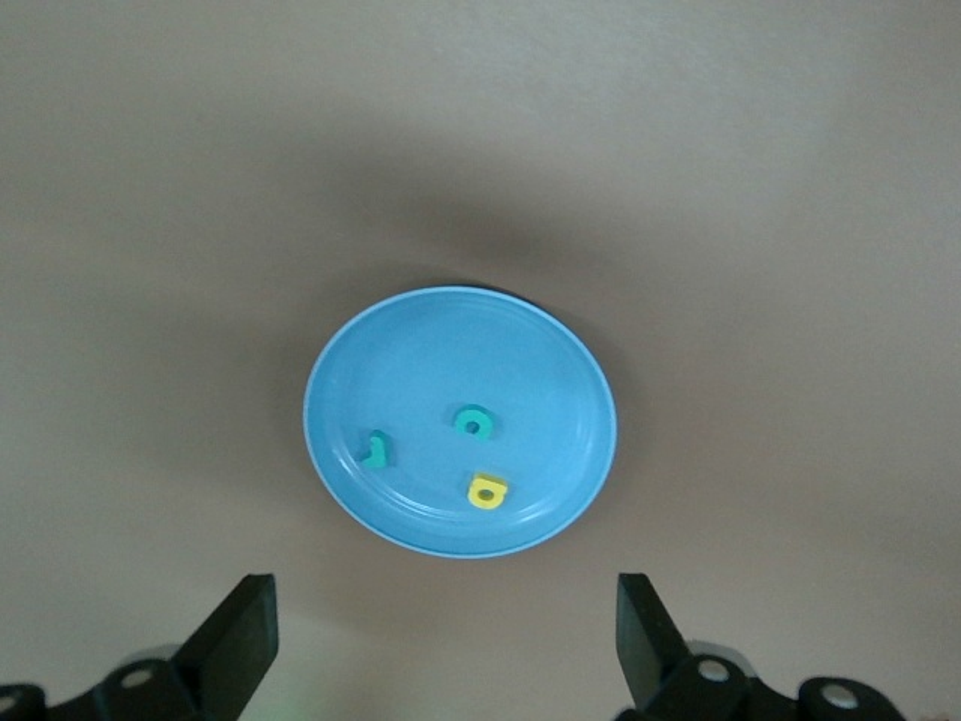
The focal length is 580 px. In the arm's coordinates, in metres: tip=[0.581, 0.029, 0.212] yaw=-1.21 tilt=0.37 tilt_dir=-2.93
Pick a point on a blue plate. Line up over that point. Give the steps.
Blue plate: pixel (461, 419)
Going straight down, the gripper lands at: (487, 314)
Error right in the picture ≈ -0.018 m
Error up in the picture ≈ -0.072 m
Picture right, in the arm's axes = (cos(yaw), sin(yaw)) = (cos(-1.21), sin(-1.21)) = (0.353, -0.936)
Picture up, in the arm's axes = (-sin(yaw), cos(yaw)) = (0.936, 0.353)
Move = error right · picture right + error up · picture up = -0.018 · (0.353, -0.936) + (-0.072) · (0.936, 0.353) = (-0.074, -0.009) m
Target = tip + move = (0.581, 0.029) + (-0.074, -0.009) = (0.507, 0.020) m
Distance to move = √((-0.074)² + (-0.009)²) = 0.075 m
Already lined up (within 0.02 m)? 0.075 ≥ 0.02, so no
